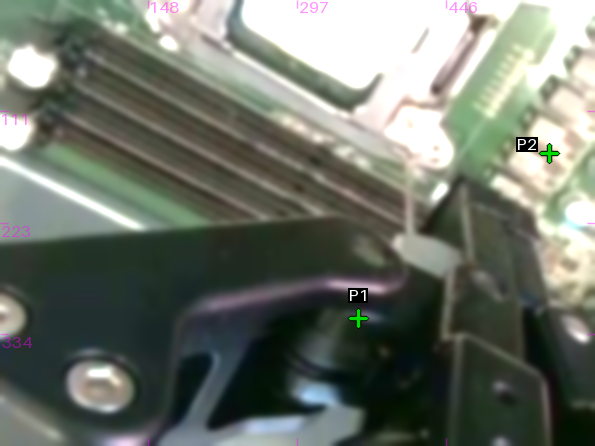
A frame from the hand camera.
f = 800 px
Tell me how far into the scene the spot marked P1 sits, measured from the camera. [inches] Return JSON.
{"estimate_in": 4.3}
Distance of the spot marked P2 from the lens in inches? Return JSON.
{"estimate_in": 9.1}
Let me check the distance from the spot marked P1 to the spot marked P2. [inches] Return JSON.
{"estimate_in": 5.6}
